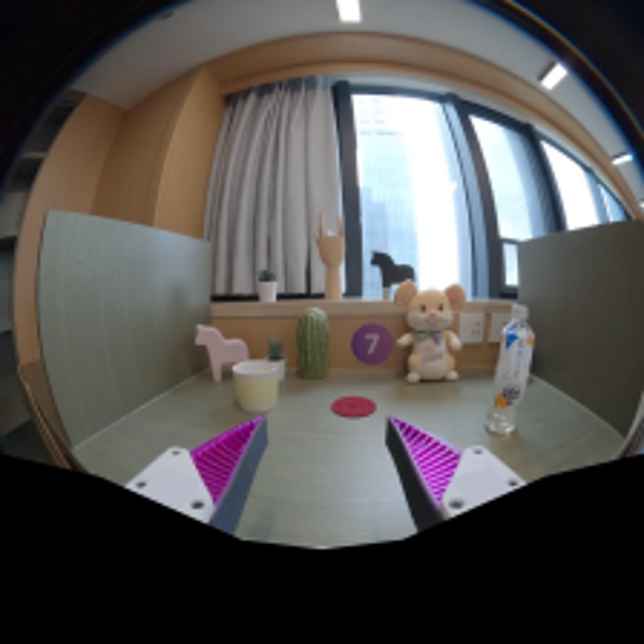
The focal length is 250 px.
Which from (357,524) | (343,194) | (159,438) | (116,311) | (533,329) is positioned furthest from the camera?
(343,194)

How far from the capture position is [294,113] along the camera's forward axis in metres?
0.928

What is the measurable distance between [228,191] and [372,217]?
2.422 ft

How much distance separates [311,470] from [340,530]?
0.376 ft

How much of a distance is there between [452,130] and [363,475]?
1854mm

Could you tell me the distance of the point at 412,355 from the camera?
2.006 feet

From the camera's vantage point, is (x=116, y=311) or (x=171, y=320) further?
(x=171, y=320)

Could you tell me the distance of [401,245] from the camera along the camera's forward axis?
1256 millimetres

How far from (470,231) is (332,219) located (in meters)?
0.857

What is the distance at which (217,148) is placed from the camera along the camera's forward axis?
40.53 inches

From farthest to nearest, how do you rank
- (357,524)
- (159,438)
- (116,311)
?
(116,311), (159,438), (357,524)

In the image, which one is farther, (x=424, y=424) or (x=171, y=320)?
(x=171, y=320)

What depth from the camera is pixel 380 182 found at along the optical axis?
120.8 centimetres

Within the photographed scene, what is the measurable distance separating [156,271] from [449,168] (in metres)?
1.586

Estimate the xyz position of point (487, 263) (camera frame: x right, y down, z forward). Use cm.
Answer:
(87.1, -30.8, 109.8)

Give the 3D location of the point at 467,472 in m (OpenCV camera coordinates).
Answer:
(0.058, 0.061, 0.074)

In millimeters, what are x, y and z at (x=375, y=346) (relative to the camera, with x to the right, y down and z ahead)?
(149, 72, 702)

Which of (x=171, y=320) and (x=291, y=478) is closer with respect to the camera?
(x=291, y=478)

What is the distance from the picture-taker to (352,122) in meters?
1.067

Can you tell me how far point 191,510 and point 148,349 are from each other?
1.765 ft

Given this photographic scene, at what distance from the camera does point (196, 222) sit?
101.3cm

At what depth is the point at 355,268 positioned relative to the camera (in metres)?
1.161

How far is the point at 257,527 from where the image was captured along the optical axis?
18.5cm
